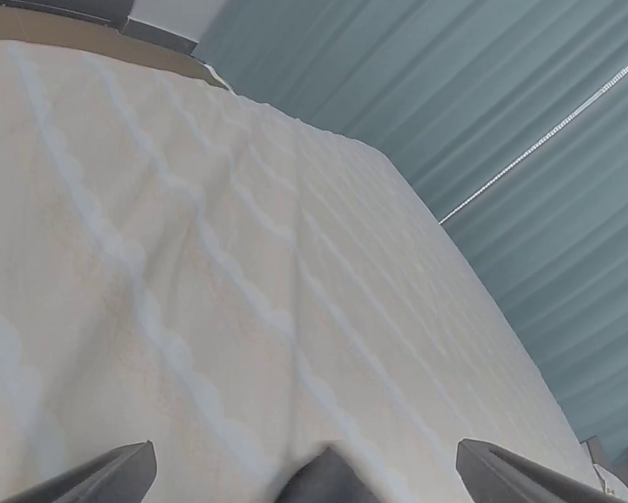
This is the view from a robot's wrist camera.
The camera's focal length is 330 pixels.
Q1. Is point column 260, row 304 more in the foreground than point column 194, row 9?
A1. Yes.

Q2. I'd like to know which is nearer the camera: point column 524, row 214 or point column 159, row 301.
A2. Point column 159, row 301.

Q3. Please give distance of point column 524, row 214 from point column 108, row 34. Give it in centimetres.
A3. 205.0 cm.

